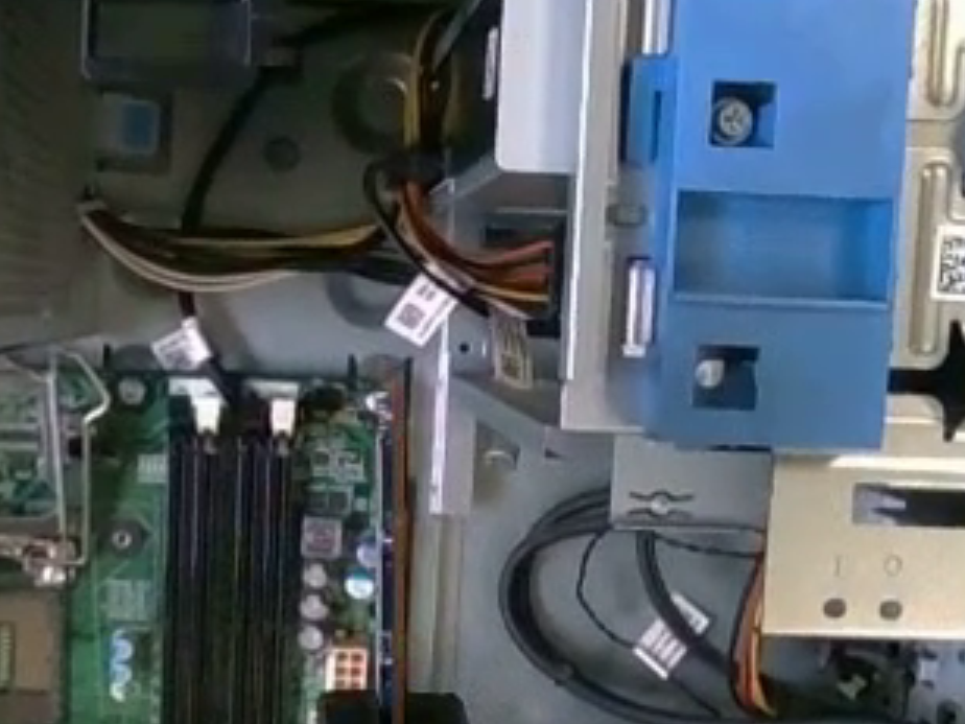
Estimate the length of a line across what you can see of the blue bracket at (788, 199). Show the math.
True size ≈ 4.2 cm
Opposite edges: (651, 191), (898, 207)
Apparent size = √((898 - 651)² + (207 - 191)²) = 248 px
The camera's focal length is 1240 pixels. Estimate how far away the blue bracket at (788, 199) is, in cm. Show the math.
Depth = focal length × true size / apparent size = 1240 × 4.2 / 248 = 21.0 cm
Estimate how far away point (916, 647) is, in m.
0.357
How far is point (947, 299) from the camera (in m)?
0.215
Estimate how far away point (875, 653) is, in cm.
37.2
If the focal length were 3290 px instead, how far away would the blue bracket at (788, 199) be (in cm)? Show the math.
Depth = focal length × true size / apparent size = 3290 × 4.2 / 248 = 55.7 cm
